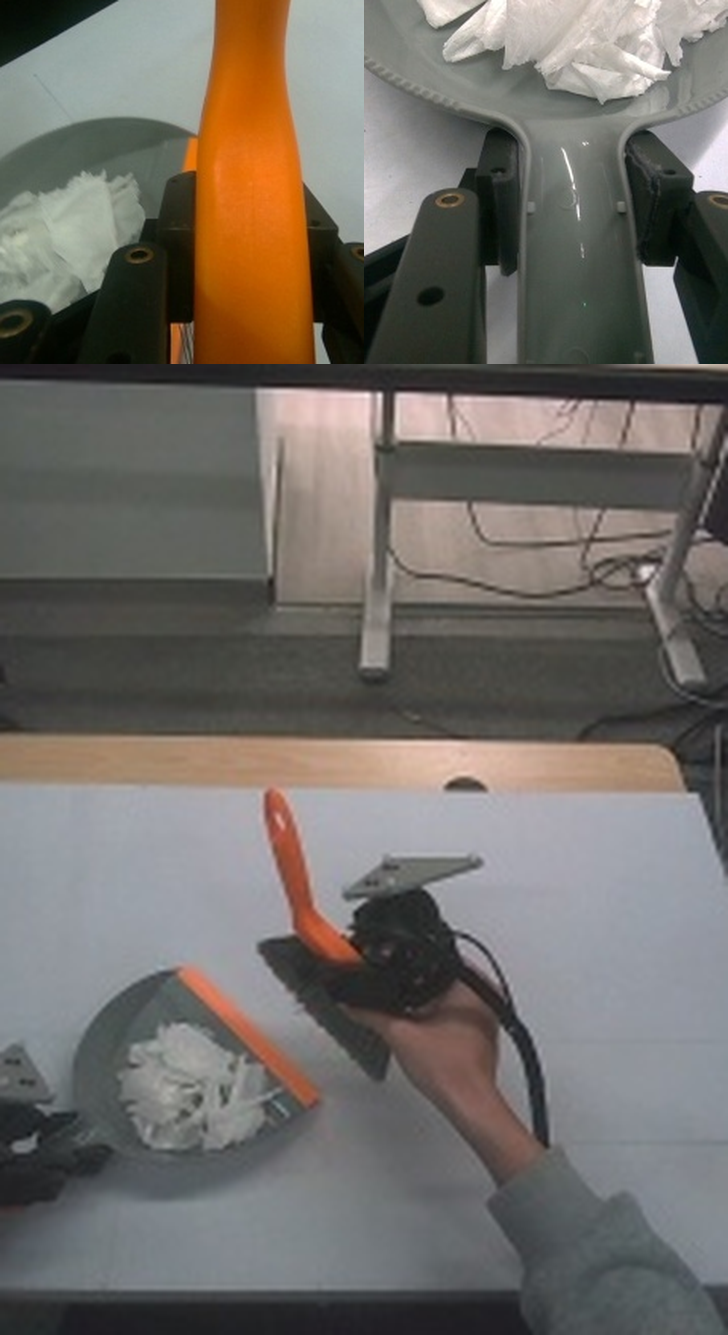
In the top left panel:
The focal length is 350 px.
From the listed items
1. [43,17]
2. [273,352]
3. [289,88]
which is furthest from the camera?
[43,17]

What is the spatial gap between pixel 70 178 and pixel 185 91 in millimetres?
121

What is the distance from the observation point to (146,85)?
0.319m

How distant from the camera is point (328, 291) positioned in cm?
7.5

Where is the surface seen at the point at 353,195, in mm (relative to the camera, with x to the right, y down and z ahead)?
(107, 8, 210)

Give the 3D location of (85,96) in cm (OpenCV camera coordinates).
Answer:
(-9.0, -8.1, 33.1)

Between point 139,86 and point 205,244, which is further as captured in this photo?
point 139,86

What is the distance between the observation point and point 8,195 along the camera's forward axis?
251 mm

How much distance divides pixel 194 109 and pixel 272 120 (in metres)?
0.211

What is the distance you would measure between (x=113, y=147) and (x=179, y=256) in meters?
0.195

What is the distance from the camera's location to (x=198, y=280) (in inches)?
2.88

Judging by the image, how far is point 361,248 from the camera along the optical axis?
7.2cm

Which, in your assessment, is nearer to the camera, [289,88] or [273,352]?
[273,352]

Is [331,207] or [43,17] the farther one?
[43,17]

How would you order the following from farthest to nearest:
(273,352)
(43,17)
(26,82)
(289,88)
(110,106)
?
(43,17), (26,82), (110,106), (289,88), (273,352)

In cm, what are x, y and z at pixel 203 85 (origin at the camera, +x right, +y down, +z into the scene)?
(1.9, -8.4, 30.1)

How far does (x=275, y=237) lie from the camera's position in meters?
0.072

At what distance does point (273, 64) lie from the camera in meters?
0.086

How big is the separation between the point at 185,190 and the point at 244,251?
1.24 inches

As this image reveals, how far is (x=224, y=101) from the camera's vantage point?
84 mm

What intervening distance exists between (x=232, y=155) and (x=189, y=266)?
0.027 metres

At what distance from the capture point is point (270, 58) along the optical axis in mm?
85

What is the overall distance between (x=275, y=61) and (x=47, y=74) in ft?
1.105
